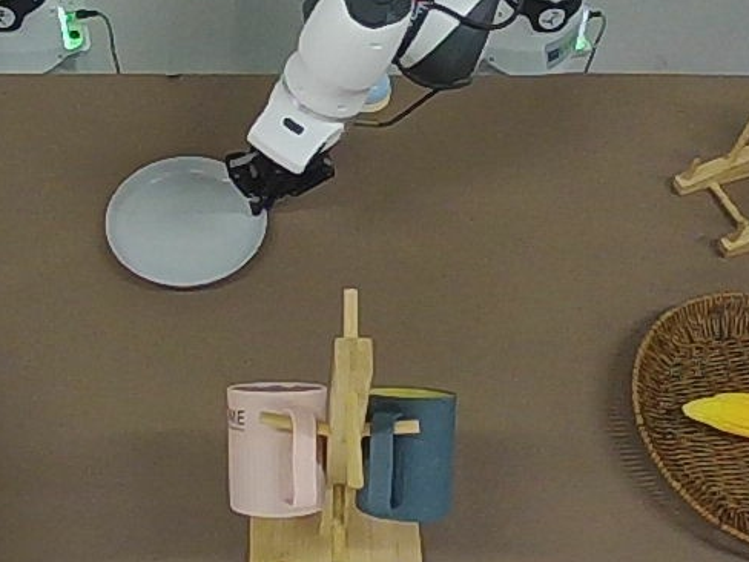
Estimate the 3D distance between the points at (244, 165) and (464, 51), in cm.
26.7
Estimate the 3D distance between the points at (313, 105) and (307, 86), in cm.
1.9
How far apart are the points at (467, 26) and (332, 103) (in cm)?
15.1
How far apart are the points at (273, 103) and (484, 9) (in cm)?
22.3
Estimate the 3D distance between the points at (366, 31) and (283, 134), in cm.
13.7
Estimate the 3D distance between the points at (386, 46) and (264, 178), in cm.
26.3
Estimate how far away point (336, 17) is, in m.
0.83
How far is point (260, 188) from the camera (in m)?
1.07
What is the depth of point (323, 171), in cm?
106.7
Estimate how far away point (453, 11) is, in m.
0.91
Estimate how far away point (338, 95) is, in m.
0.90
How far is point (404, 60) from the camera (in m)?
0.94
